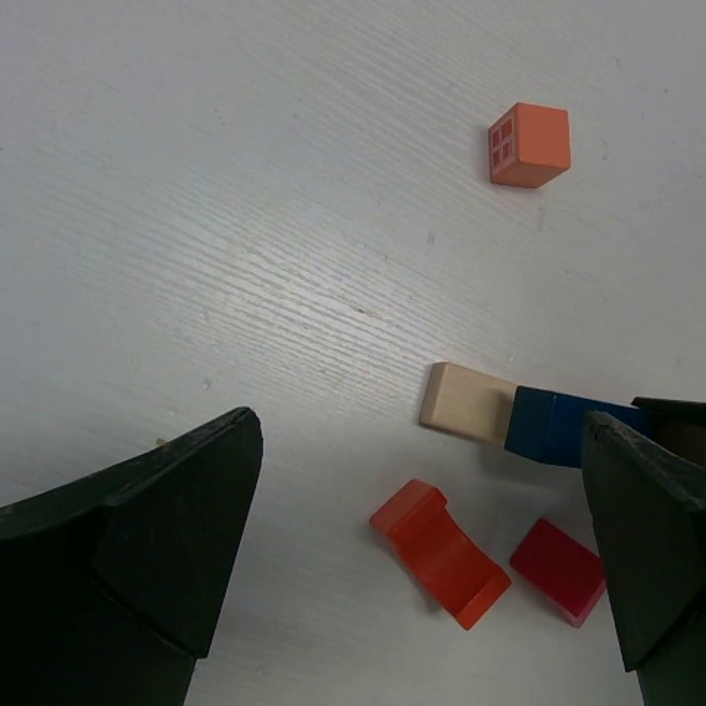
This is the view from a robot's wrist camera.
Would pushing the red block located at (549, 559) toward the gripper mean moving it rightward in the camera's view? no
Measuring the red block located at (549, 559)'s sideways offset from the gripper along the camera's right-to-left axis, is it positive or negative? negative
